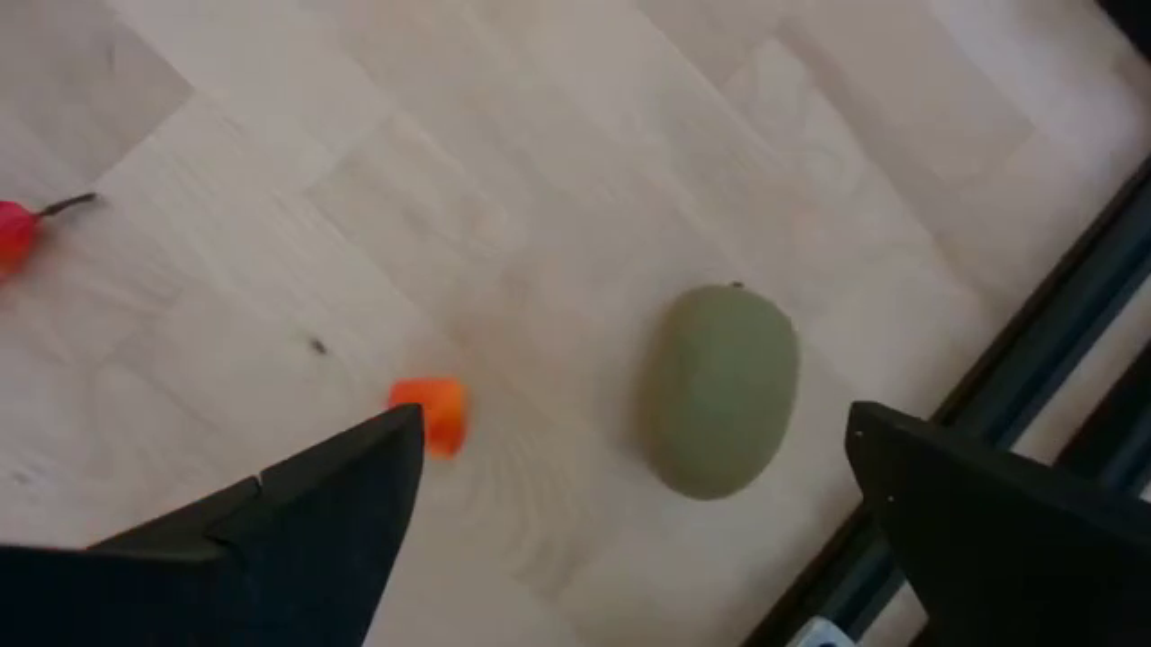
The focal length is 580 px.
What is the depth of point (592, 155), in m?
0.219
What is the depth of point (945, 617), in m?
0.083
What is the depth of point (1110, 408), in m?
0.232
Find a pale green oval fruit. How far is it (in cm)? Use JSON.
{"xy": [716, 389], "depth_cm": 18.3}
